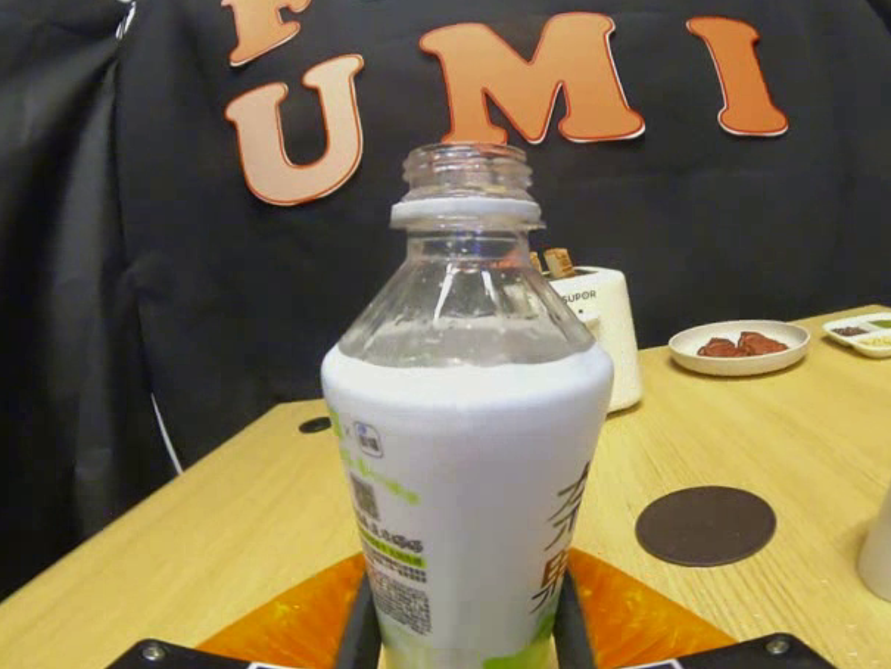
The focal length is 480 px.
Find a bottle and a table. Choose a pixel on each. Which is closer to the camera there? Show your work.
Bottle: at (463, 463), depth ≈ 8.0 cm
Table: at (221, 537), depth ≈ 37.2 cm
Comparison: 8.0 < 37.2
Answer: bottle
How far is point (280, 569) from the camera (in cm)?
31.8
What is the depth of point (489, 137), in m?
0.674
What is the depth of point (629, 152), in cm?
66.9
